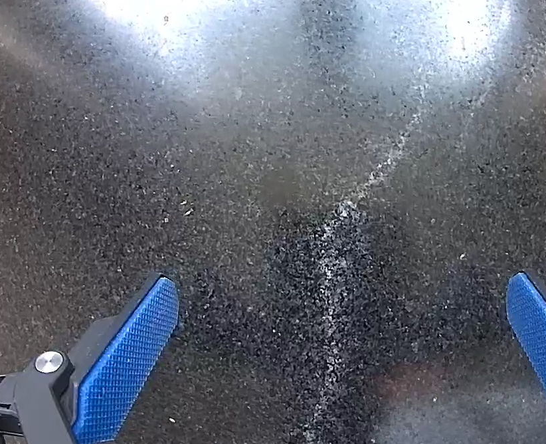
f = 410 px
(1) Seen from the camera, which is farther off, the point at (x=461, y=268) or the point at (x=108, y=73)? Reply in plain English.
Solution: The point at (x=108, y=73) is more distant.
(2) What distance is the point at (x=272, y=92) from the camera at? Reply in plain English.
Solution: Approximately 13.6 cm.
(3) distance from the point at (x=26, y=74) to the point at (x=461, y=268)? Reply in plain English.
Solution: 19.6 cm or so.
(4) is the point at (x=501, y=289) more distant from the lens than the point at (x=26, y=74)
Reply YES or NO.
Solution: NO.
(5) Calculate the distance from the point at (x=501, y=289) to the point at (x=533, y=405). Reply in plain English.
Solution: They're about 4.9 cm apart.
